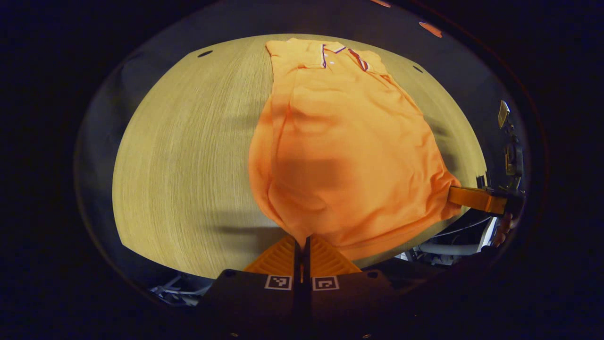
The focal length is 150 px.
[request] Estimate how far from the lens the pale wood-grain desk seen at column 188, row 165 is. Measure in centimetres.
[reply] 15.7
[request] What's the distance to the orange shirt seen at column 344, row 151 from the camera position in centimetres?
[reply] 17.2
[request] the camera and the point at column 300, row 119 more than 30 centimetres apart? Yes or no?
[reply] No.
